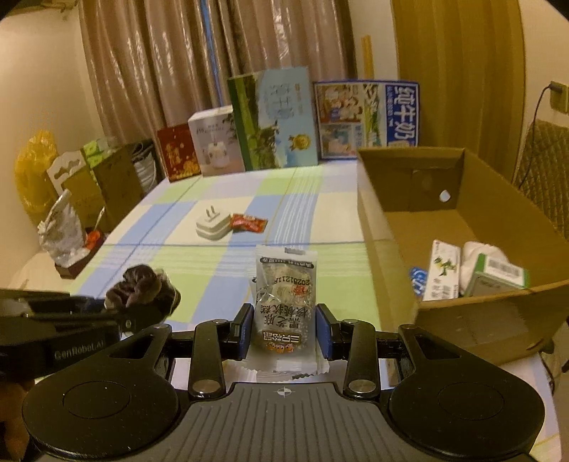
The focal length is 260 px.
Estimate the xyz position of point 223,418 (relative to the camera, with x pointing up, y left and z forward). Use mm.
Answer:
(-36, 12, 46)

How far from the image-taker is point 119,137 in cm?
164.3

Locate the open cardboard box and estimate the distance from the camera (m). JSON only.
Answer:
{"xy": [462, 320], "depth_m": 0.155}

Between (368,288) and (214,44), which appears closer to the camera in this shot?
(368,288)

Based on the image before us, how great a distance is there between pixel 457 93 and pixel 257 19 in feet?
3.91

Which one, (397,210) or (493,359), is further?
(397,210)

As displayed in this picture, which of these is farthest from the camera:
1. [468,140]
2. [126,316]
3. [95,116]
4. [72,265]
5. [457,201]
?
[95,116]

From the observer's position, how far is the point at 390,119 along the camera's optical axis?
1.973 ft

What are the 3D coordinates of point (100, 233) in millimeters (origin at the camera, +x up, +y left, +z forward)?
(56, 870, 1057)

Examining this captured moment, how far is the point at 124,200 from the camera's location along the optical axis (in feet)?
4.14

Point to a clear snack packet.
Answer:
(286, 295)

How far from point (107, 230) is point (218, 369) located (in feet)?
4.55

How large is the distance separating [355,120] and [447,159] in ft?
1.03

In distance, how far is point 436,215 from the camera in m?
0.45

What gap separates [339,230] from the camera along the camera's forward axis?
45.6 cm

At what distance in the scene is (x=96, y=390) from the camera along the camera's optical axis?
0.04 metres

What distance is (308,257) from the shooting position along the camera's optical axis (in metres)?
0.15

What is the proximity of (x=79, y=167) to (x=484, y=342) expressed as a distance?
1.87 meters

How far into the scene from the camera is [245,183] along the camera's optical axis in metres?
0.67
